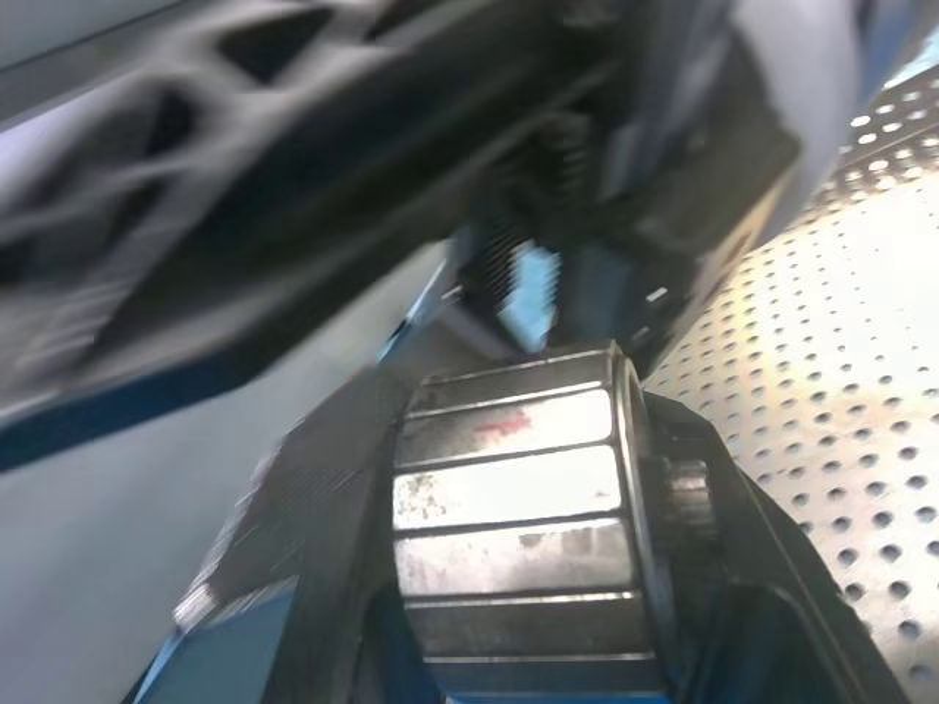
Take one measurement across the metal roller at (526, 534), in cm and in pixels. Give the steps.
Physical size: about 2.7 cm
Endpoints: (395, 552), (631, 520)
Apparent size = sqrt((631 - 395)^2 + (552 - 520)^2) = 238 px
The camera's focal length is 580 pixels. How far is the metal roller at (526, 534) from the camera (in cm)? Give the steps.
Depth = focal length * physical size / apparent size = 580 * 2.7 / 238 = 6.6 cm
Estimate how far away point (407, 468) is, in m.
0.072
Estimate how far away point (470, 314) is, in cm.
13.1
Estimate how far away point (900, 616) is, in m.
0.207
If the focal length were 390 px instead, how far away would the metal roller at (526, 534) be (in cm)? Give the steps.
Depth = focal length * physical size / apparent size = 390 * 2.7 / 238 = 4.4 cm
